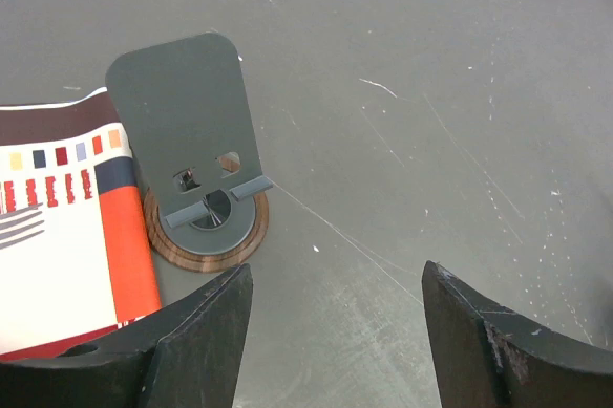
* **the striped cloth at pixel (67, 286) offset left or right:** left 0.179 meters
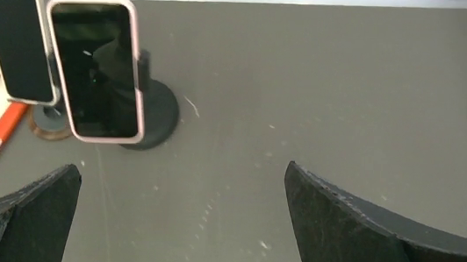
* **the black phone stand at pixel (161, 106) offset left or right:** left 0.040 meters
